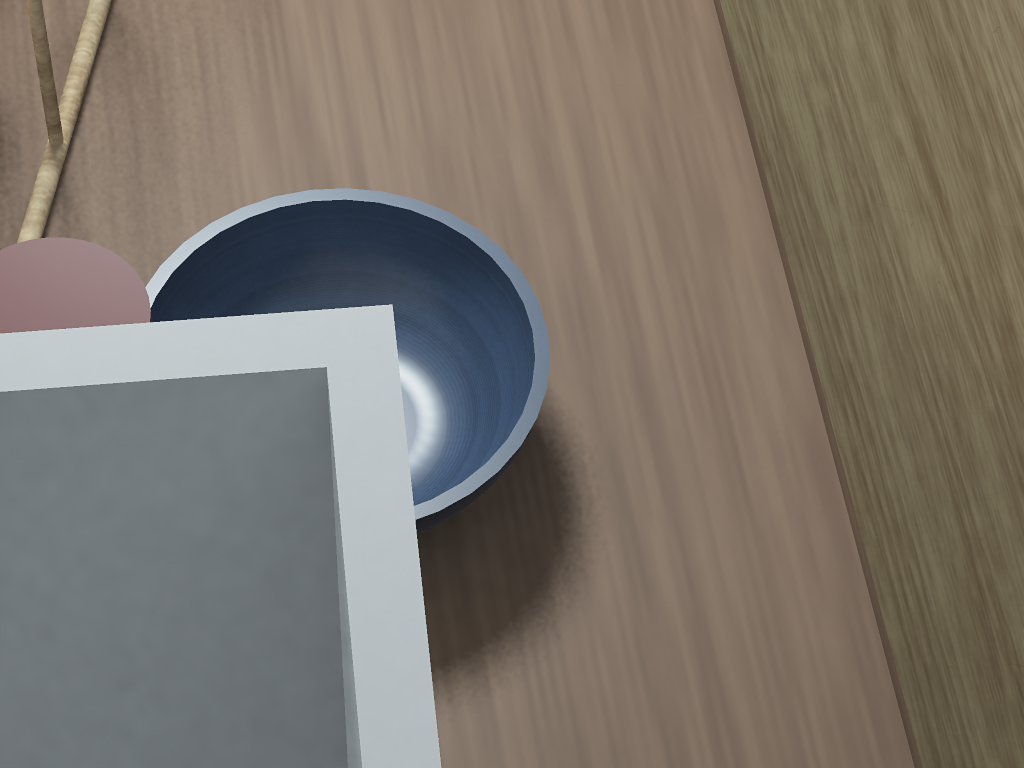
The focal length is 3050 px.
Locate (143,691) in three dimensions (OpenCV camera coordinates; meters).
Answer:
(-0.051, 0.042, 0.419)

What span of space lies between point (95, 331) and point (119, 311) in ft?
0.282

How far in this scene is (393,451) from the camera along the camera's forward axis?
0.355 meters

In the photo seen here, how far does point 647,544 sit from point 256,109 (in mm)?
140

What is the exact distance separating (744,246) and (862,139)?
111.4 centimetres

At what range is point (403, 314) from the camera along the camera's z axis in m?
0.631

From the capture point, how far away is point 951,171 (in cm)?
173.9

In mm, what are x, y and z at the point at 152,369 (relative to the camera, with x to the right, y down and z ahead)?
(-43, -2, 362)

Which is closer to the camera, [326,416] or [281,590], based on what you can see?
[326,416]

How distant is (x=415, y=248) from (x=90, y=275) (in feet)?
0.586

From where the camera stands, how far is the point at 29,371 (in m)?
0.361

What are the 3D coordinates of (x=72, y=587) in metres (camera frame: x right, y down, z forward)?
(-0.057, 0.026, 0.396)

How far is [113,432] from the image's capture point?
0.368 meters

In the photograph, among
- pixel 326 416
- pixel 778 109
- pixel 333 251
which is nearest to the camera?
pixel 326 416

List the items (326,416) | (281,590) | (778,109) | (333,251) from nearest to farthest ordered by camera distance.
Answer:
(326,416) < (281,590) < (333,251) < (778,109)

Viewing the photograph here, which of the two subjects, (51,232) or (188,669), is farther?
(51,232)

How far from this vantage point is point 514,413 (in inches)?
23.83

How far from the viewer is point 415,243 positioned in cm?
62.6

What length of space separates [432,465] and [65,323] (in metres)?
0.175

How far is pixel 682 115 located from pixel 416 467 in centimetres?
11.3

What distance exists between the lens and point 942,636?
156.0cm

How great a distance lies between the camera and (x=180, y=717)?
426mm
